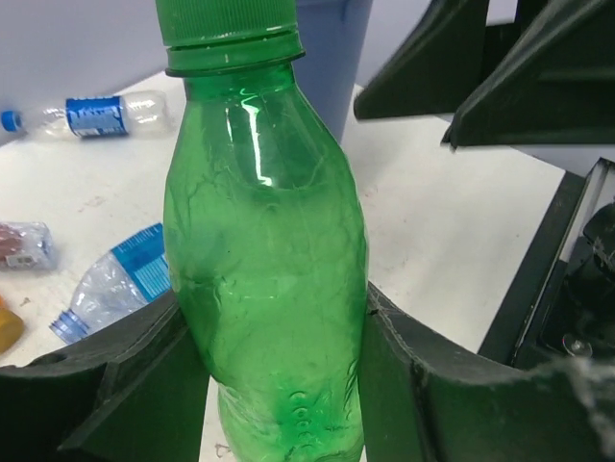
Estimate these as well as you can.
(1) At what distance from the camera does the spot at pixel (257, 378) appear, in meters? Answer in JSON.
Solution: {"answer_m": 0.11}
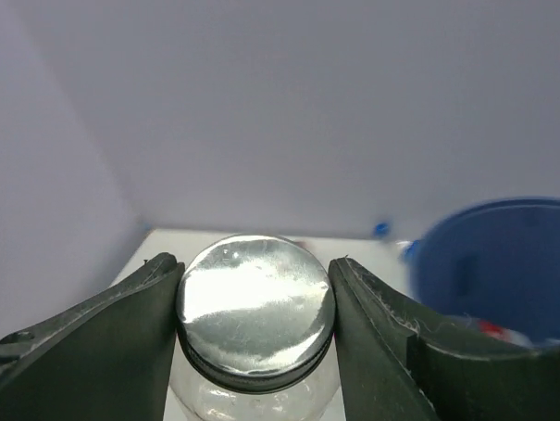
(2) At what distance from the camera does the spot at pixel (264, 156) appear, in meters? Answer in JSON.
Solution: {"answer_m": 0.82}
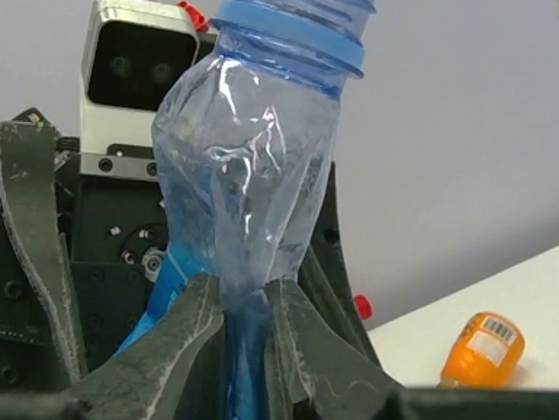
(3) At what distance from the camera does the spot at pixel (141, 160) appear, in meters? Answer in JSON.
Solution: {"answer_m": 0.27}
